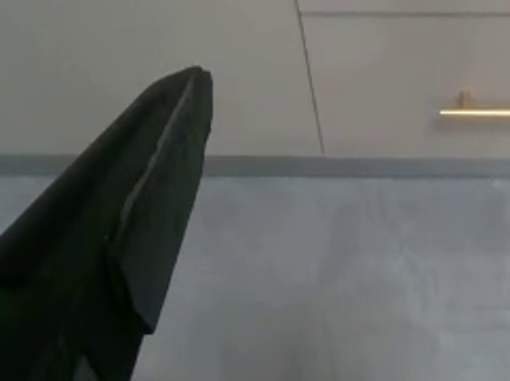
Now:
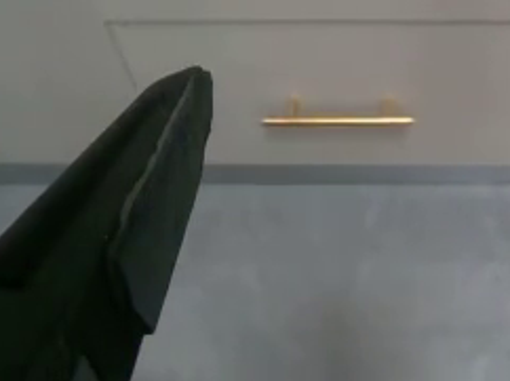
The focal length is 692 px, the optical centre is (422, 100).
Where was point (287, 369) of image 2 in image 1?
[453, 357]
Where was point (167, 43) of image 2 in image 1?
[350, 31]
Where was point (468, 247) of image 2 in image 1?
out of view
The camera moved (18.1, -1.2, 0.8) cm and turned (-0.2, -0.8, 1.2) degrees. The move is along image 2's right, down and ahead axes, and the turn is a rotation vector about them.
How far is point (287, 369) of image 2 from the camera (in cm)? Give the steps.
Same point in image 1: (453, 357)
Lens distortion: small
Without the rotation = (453, 357) rotated by (0.2, 0.8, -1.2) degrees = (468, 354)
Disparity in x = 468 - 287 = 181 px
Pixels from centre = 468 - 422 = 46 px
Depth = (focal length · move right - pixels from centre · move ahead) / disparity = (692 · 18.1 - 46 · 0.8) / 181 = (12525.2 - 36.8) / 181 = 12488.4 / 181 = 69.0 cm
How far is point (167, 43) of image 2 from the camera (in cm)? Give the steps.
Same point in image 1: (350, 31)
Lens distortion: small
Without the rotation = (350, 31) rotated by (0.2, 0.8, -1.2) degrees = (358, 30)
Disparity in x = 358 - 167 = 191 px
Pixels from centre = 358 - 422 = -64 px
Depth = (focal length · move right - pixels from centre · move ahead) / disparity = (692 · 18.1 - (-64) · 0.8) / 191 = (12525.2 - (-51.2)) / 191 = 12576.4 / 191 = 65.8 cm
